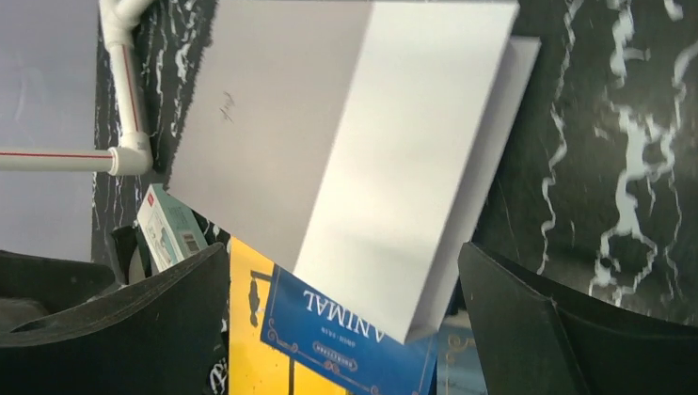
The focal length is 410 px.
Q1. How much distance separates the camera from the spot at 640,152 in cm?
A1. 20 cm.

Q2. How much distance separates the camera from the spot at 312,120 in cm?
A2. 26 cm.

Q3. How much distance separates the camera from the spot at 587,217 in cm?
A3. 21 cm.

Q4. How much distance separates the camera from the spot at 366,108 in cm?
A4. 23 cm.

Q5. How much distance separates the camera from the spot at 486,177 in cm?
A5. 22 cm.

Q6. How much distance separates the camera from the spot at 497,45 in cm?
A6. 19 cm.

Q7. Quick sanity check: the spot at 236,321 more than 90 cm out from the camera?
A7. No.

Q8. Between the spot at 640,152 and the spot at 497,45, how far is it in cm?
A8. 9 cm.

